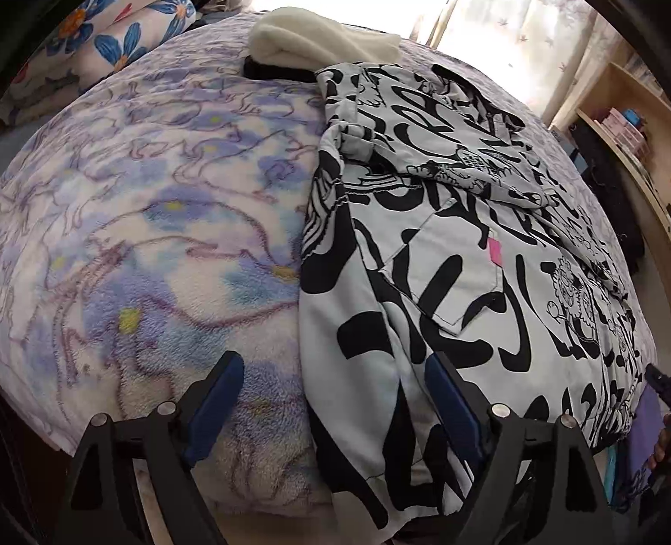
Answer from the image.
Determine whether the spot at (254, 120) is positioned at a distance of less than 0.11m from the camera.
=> no
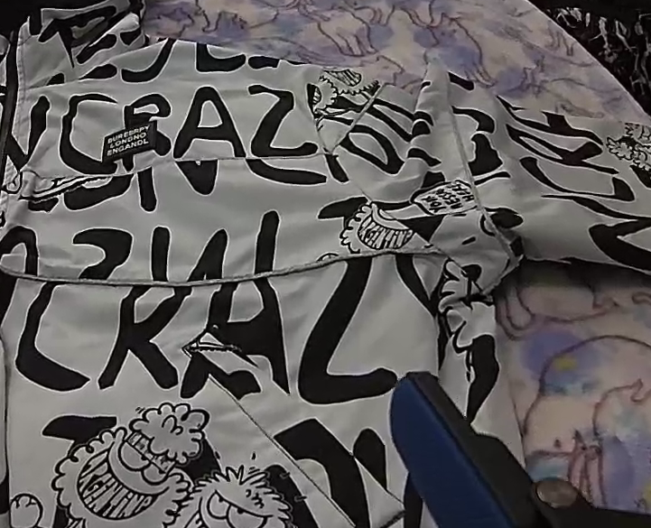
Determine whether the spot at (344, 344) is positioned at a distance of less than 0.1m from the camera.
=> no
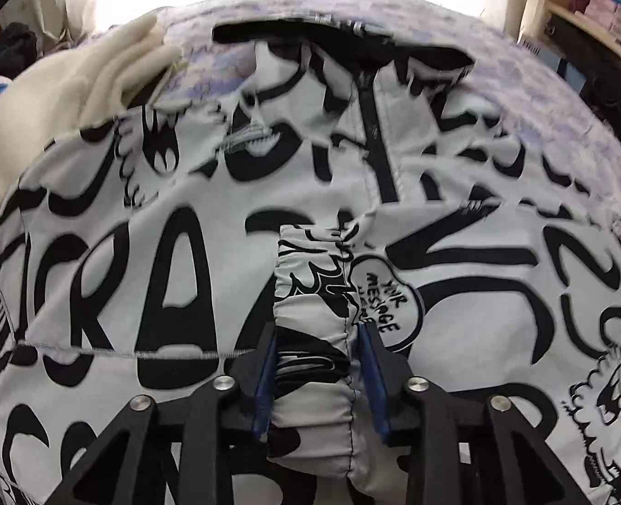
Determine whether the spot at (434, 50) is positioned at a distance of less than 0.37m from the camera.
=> yes
